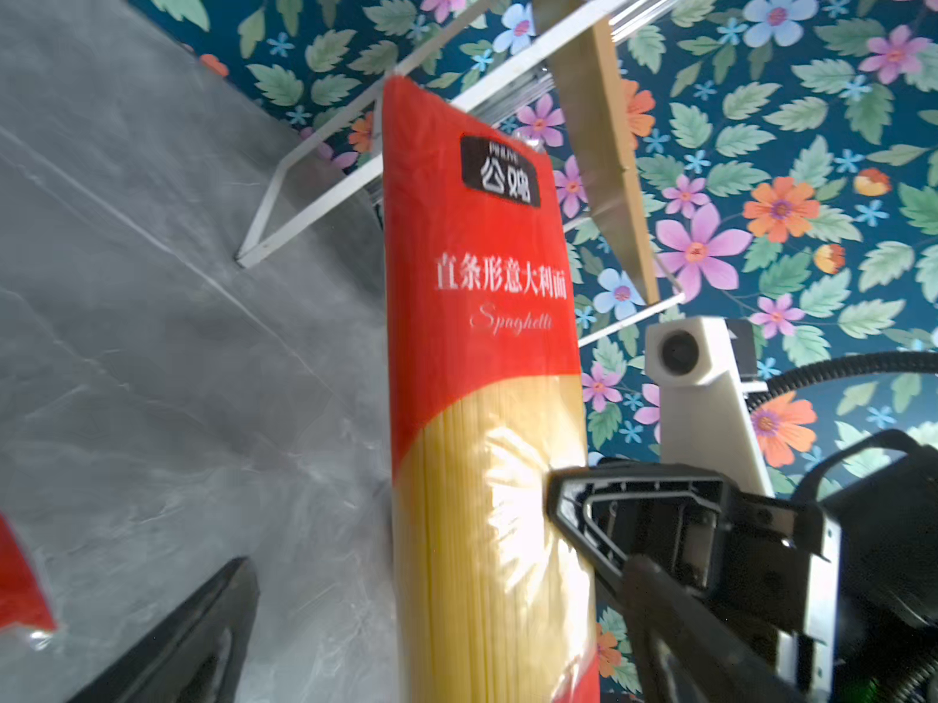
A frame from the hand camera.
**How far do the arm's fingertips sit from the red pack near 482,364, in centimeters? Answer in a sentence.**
The red pack near 482,364 sits 6.9 cm from the gripper's fingertips.

